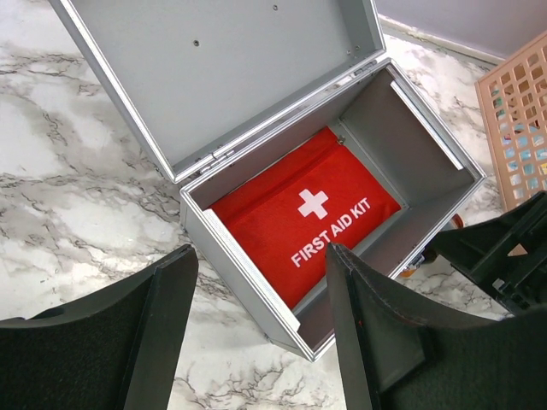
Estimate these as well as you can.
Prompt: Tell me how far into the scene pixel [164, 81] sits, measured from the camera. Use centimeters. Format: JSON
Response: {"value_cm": 26.0}

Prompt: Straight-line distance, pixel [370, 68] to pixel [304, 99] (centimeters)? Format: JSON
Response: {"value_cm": 8.5}

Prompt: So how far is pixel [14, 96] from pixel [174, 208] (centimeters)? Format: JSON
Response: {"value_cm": 19.7}

